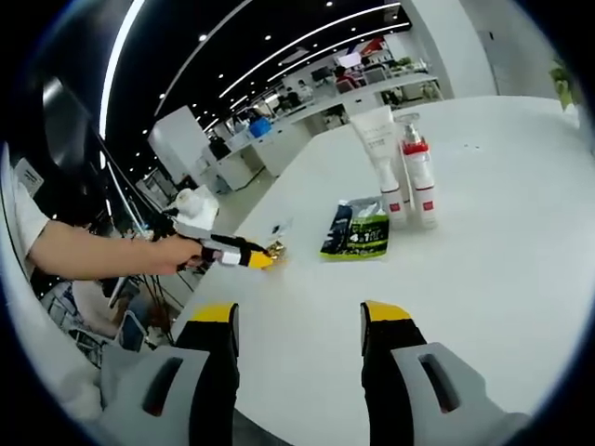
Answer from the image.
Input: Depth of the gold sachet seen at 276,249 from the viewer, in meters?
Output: 0.414 m
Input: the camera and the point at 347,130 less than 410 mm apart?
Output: no
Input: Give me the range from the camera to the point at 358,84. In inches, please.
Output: 134.6 in
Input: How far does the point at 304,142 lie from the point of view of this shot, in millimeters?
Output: 2712 mm
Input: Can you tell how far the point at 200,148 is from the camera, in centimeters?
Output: 408.5 cm
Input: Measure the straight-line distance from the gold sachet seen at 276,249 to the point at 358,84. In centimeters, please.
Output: 446.3 cm
